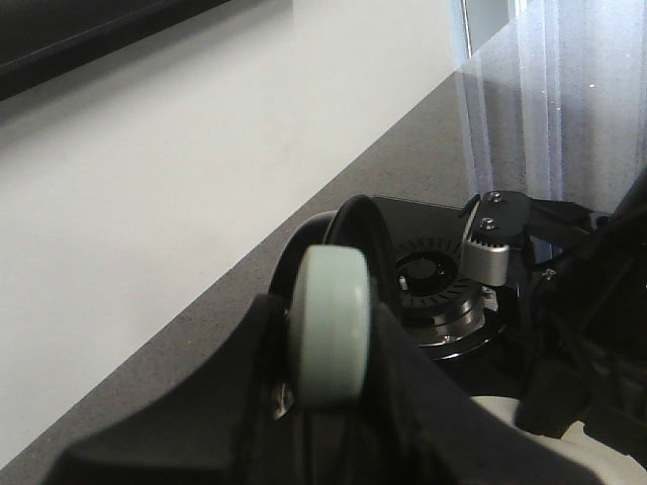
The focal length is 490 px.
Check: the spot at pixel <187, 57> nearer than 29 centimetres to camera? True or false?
false
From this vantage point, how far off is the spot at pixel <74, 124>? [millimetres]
It's roughly 469 millimetres from the lens.
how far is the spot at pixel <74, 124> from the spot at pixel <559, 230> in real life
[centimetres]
Just about 43 centimetres.
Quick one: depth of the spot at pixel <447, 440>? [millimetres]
Its depth is about 65 millimetres.
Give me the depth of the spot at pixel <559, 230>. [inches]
Depth: 10 inches.
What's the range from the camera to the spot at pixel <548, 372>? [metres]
Roughly 0.29 metres from the viewpoint.
